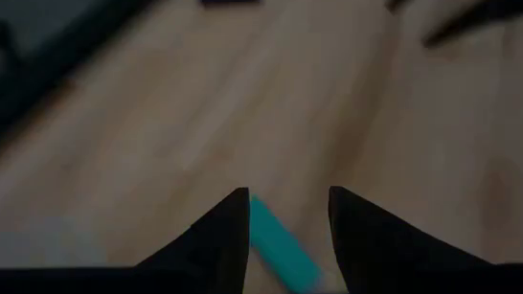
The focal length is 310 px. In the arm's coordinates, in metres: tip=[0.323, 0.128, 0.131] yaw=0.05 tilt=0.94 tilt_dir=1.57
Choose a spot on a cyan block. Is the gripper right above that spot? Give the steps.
Cyan block: at (279, 249)
Where the gripper would land: (262, 277)
Offset right in the picture ≈ 0.011 m
Offset up in the picture ≈ 0.014 m
Picture right, in the arm's axes = (cos(yaw), sin(yaw)) = (cos(0.05), sin(0.05)) = (0.999, 0.050)
Picture up, in the arm's axes = (-sin(yaw), cos(yaw)) = (-0.050, 0.999)
Move = offset right × picture right + offset up × picture up = 0.011 × (0.999, 0.050) + 0.014 × (-0.050, 0.999) = (0.010, 0.015) m
New position = tip + move = (0.323, 0.128) + (0.010, 0.015) = (0.333, 0.143) m
Distance to move = √(0.010² + 0.015²) = 0.018 m
Lined up (within 0.02 m)? 0.018 < 0.02, so yes
